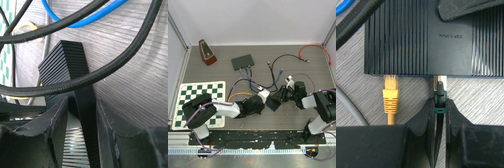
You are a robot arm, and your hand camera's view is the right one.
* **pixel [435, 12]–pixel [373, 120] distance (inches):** 4.5
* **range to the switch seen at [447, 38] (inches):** 4.9
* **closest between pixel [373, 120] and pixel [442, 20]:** pixel [442, 20]
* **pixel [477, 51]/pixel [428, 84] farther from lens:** pixel [428, 84]
